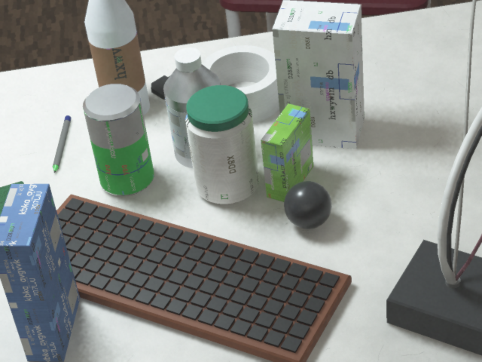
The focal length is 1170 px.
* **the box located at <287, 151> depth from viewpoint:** 4 ft
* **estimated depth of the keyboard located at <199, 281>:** 4 ft
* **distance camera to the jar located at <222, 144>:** 4 ft
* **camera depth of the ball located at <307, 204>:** 4 ft
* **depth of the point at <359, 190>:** 4 ft
